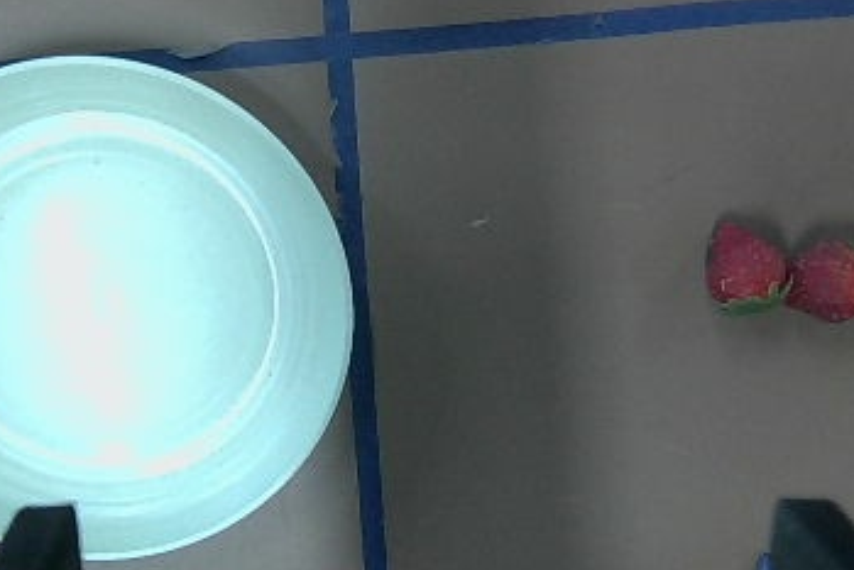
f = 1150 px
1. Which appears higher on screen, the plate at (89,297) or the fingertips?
the plate at (89,297)
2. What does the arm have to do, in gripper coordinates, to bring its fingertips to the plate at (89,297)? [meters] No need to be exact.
left: 0.12 m, then down: 0.04 m, then forward: 0.28 m
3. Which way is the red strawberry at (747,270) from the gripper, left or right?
right
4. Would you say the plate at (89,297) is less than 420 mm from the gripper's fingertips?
yes
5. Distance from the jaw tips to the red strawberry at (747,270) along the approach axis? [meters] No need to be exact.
approximately 0.28 m
